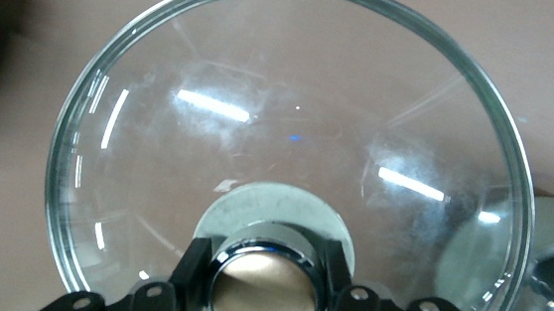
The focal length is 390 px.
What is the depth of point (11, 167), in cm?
56.5
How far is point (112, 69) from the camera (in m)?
0.193
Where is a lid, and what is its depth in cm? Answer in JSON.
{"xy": [156, 122], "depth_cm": 22.2}
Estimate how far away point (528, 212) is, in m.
0.181
